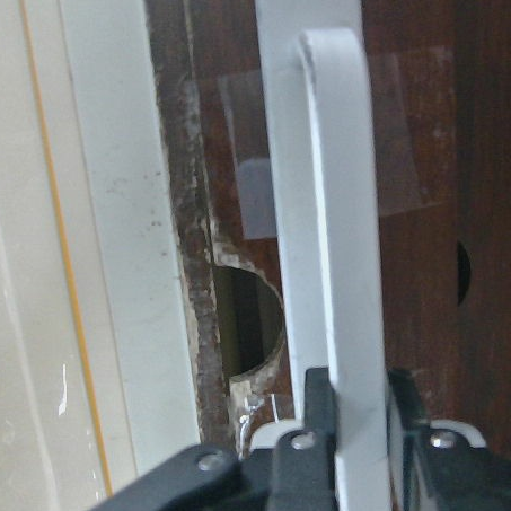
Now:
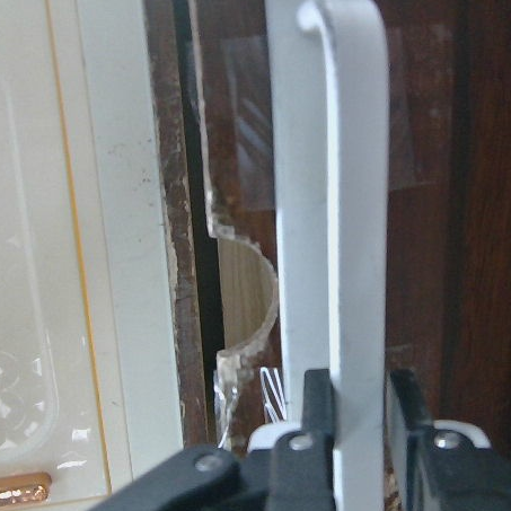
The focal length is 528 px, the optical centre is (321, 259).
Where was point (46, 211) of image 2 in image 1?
[34, 268]
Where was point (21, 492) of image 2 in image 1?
out of view
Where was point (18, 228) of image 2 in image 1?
[1, 290]
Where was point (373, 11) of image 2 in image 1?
moved
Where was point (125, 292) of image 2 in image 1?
[136, 364]
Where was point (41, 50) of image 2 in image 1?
[16, 64]
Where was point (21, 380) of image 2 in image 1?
[16, 473]
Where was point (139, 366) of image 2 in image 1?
[157, 453]
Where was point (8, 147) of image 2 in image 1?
out of view
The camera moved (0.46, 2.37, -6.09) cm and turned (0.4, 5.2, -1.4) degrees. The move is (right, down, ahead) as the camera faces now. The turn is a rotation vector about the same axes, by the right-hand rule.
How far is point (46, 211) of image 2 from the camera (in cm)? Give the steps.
In image 1: (34, 268)
Lens distortion: small
Without the rotation = (34, 268) rotated by (-0.4, -5.2, 1.4) degrees = (-32, 264)
Parallax in x = -32 - 46 = -78 px
Pixels from centre = -32 - 321 = -353 px
Depth = (focal length * move right - pixels from centre * move ahead) / parallax = (528 * 0.46 - (-353) * (-6.09)) / (-78) = (242.88 - 2149.77) / (-78) = -1906.89 / (-78) = 24.4 cm
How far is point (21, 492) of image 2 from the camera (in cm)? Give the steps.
In image 1: out of view, so can't triangulate
Estimated depth ~ 26.2 cm
